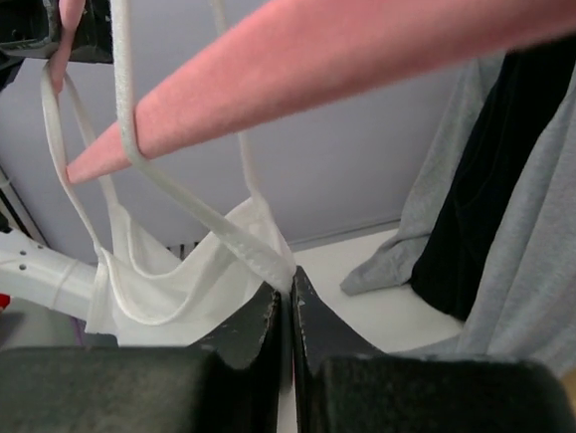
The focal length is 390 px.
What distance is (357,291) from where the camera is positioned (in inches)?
26.04

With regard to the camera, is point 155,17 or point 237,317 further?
point 155,17

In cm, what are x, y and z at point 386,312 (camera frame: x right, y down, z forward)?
(16.0, 15.5, 62.8)

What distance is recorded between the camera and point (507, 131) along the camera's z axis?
0.416 metres

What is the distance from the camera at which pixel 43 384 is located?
0.032m

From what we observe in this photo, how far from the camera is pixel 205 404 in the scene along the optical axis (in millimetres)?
33

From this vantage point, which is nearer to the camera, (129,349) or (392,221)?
(129,349)

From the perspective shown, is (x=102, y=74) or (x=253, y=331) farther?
(x=102, y=74)

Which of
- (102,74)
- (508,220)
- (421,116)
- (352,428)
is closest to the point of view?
(352,428)

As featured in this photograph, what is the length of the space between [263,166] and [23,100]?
400 mm

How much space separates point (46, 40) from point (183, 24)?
46.2cm

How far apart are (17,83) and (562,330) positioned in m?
0.811

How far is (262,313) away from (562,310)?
444 mm

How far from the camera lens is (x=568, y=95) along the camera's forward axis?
1.117ft

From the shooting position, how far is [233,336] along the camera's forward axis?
0.083 m

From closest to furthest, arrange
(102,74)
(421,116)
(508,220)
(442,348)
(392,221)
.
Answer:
(508,220) → (442,348) → (102,74) → (421,116) → (392,221)

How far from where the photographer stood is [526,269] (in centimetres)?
41.1

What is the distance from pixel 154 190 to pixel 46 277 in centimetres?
32.0

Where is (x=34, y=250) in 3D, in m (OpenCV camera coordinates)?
(-0.298, 0.040, 0.460)

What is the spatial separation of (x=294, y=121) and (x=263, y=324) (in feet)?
2.137

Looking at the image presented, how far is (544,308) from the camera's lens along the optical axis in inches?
15.98

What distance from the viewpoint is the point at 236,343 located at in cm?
7.9

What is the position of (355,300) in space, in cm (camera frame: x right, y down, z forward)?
(11.5, 14.1, 65.6)
